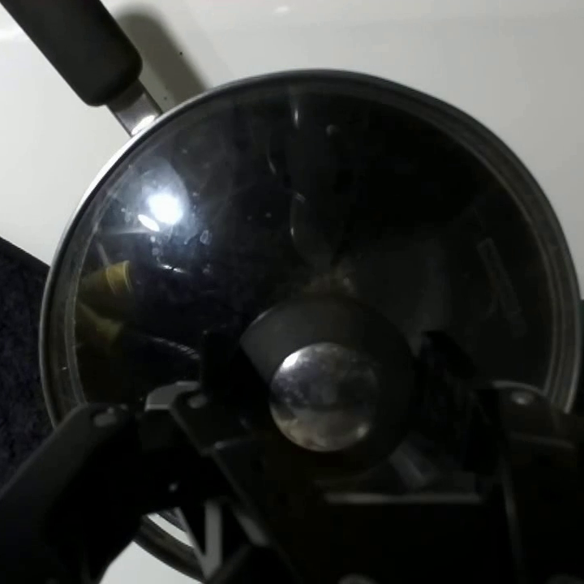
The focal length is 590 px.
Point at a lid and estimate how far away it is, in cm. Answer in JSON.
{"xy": [315, 185], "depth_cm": 20.1}
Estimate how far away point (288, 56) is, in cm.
31.4
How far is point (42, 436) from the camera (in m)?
0.340
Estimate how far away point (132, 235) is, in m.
0.205
